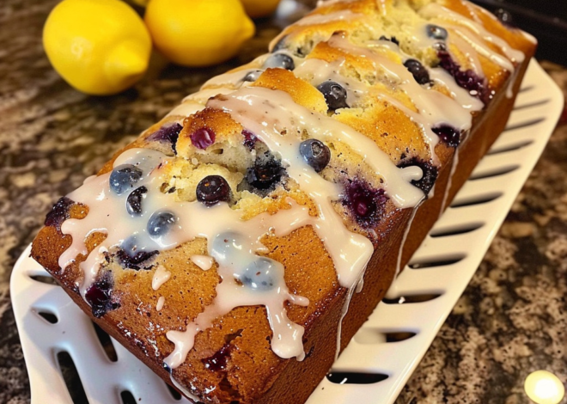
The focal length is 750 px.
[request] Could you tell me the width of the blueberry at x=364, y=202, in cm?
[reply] 1.6 cm
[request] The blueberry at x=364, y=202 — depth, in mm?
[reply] 246 mm
